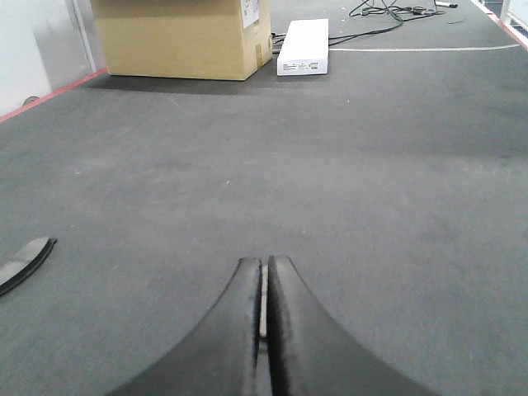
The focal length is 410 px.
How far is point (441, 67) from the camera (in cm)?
111.1
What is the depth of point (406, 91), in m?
0.971
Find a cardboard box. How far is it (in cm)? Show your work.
Location: (177, 37)
Edges: (100, 40), (271, 40)
Span in the image = 271 - 100 = 171 px
Real span ≈ 51.3 cm
Depth = focal length * real span / span in the image = 410 * 51.3 / 171 = 123.0 cm
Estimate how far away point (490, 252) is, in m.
0.478
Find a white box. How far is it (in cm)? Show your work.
Location: (304, 48)
Edges: (281, 48), (328, 47)
Span in the image = sqrt((328 - 281)^2 + (48 - 47)^2) = 47 px
Real span ≈ 13.8 cm
Depth = focal length * real span / span in the image = 410 * 13.8 / 47 = 120.4 cm
